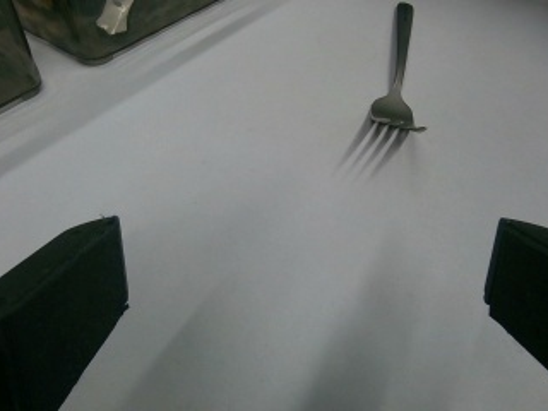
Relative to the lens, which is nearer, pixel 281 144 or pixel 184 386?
pixel 184 386

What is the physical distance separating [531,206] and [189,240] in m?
0.16

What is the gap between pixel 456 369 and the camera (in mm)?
122

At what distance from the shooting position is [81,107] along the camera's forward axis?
17.5 cm

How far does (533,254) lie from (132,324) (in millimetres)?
109

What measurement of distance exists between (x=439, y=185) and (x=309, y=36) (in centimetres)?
13.4

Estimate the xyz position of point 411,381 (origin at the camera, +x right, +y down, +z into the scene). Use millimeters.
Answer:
(44, 56, 118)

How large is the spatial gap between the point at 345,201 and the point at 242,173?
4.6 cm

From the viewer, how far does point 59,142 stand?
0.524 ft

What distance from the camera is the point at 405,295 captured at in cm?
13.7

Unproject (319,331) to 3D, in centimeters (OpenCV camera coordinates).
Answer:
(1.5, 4.2, 12.4)

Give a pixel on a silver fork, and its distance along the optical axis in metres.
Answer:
[394,107], 0.205 metres

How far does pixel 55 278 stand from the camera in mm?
64

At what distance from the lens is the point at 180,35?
22.3 centimetres

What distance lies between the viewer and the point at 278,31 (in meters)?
0.24

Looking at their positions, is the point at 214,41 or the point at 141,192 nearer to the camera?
the point at 141,192

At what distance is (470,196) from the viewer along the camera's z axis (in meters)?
0.17

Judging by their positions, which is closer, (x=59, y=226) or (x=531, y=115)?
(x=59, y=226)
